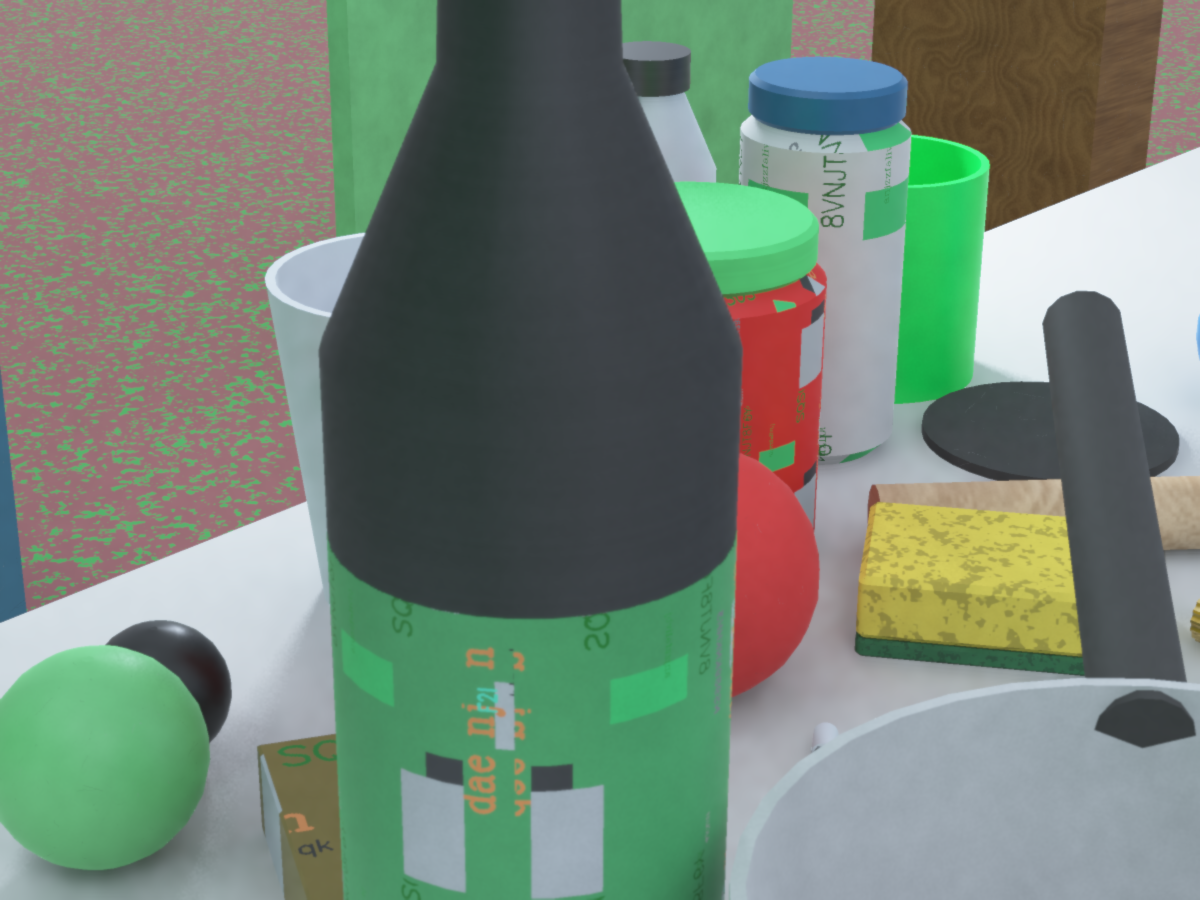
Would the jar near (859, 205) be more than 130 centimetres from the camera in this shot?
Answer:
nope
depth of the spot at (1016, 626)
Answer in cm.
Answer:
66.6 centimetres
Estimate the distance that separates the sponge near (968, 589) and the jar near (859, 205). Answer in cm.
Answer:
16.5 centimetres
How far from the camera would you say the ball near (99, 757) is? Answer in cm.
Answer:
54.2 centimetres
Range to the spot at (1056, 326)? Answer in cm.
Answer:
60.4 centimetres
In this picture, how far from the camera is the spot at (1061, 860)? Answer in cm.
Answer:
48.8 centimetres
